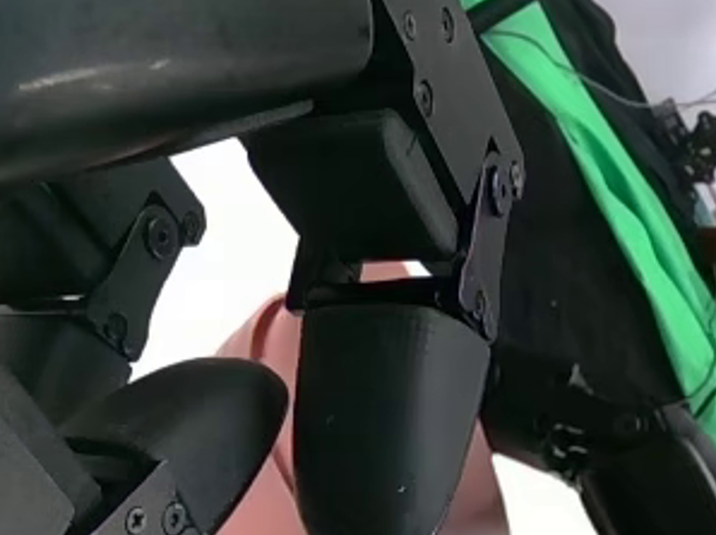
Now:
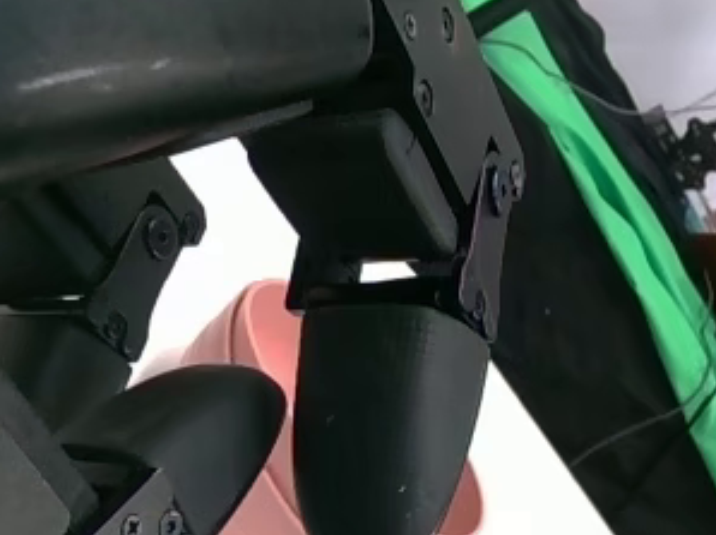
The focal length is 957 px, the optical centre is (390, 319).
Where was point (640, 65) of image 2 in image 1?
[650, 58]
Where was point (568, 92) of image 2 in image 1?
[577, 84]
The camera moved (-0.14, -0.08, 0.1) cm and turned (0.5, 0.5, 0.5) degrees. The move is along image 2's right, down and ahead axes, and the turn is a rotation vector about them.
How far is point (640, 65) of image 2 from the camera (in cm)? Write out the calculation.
Same point in image 1: (650, 58)
Lens distortion: small
Without the rotation = (650, 58) rotated by (-0.5, -0.5, -0.5) degrees = (638, 65)
Parallax in x = 638 - 640 = -2 px, too small to triangulate
Depth ≈ 182.5 cm
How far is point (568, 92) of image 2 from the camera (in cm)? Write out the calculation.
Same point in image 1: (577, 84)
Lens distortion: small
Without the rotation = (577, 84) rotated by (-0.5, -0.5, -0.5) degrees = (566, 92)
Parallax in x = 566 - 568 = -2 px, too small to triangulate
Depth ≈ 99.8 cm
